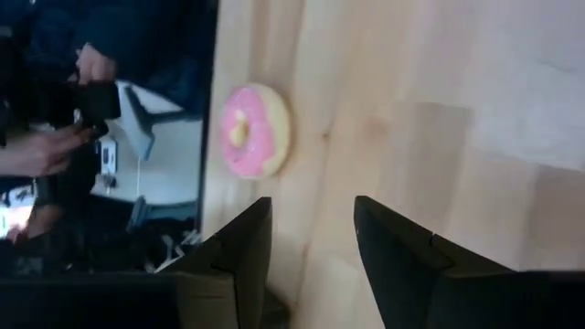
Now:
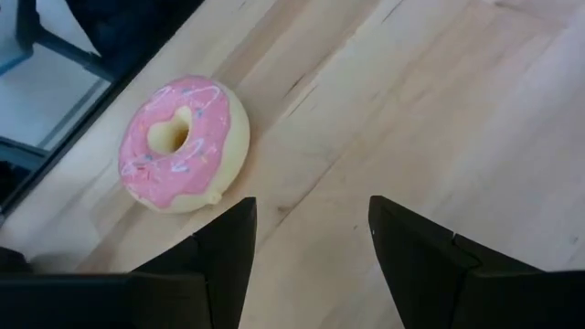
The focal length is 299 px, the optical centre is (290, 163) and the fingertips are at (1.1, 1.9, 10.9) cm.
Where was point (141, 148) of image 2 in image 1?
[231, 149]
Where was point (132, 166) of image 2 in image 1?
[233, 162]
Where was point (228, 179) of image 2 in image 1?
[284, 139]
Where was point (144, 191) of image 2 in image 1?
[245, 171]
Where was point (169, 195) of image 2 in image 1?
[257, 166]
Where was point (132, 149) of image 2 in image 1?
[228, 151]
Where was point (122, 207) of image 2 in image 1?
[248, 184]
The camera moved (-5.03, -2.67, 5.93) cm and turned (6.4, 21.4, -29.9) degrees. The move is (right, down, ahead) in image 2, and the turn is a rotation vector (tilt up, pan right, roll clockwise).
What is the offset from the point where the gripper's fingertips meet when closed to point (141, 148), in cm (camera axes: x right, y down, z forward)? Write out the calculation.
In image 1: (231, 149)
Lens distortion: small
Corrected for the turn = (231, 149) rotated by (-6.4, -21.4, 29.9) degrees = (115, 118)
Parallax in y = 118 - 148 = -30 px
Pixels from centre = 118 - 163 = -45 px
Depth = (focal length · move down - pixels from centre · move ahead) / parallax = (299 · (-2.67) - (-45) · 5.93) / (-30) = (-798.33 - (-266.85)) / (-30) = -531.48 / (-30) = 17.7 cm
Right of the camera = (x - centre x) · depth / focal length = (141 - 290) · 17.7 / 299 = -8.8 cm
Down from the camera = (y - centre y) · depth / focal length = (148 - 163) · 17.7 / 299 = -0.9 cm
From the fingertips = (right, down, depth) - fingertips = (-8.8, -0.9, 17.7) - (1.1, 1.9, 10.9) = (-9.9, -2.8, 6.8) cm
Between the fingers? no
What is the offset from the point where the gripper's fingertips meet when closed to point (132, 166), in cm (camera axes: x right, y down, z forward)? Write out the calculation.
In image 1: (233, 162)
Lens distortion: small
Corrected for the turn = (233, 162) rotated by (-6.4, -21.4, 29.9) degrees = (108, 132)
Parallax in y = 132 - 166 = -34 px
Pixels from centre = 132 - 163 = -31 px
Depth = (focal length · move down - pixels from centre · move ahead) / parallax = (299 · (-2.67) - (-31) · 5.93) / (-34) = (-798.33 - (-183.83)) / (-34) = -614.5 / (-34) = 18.1 cm
Right of the camera = (x - centre x) · depth / focal length = (132 - 290) · 18.1 / 299 = -9.6 cm
Down from the camera = (y - centre y) · depth / focal length = (166 - 163) · 18.1 / 299 = 0.2 cm
From the fingertips = (right, down, depth) - fingertips = (-9.6, 0.2, 18.1) - (1.1, 1.9, 10.9) = (-10.7, -1.7, 7.2) cm
Between the fingers? no
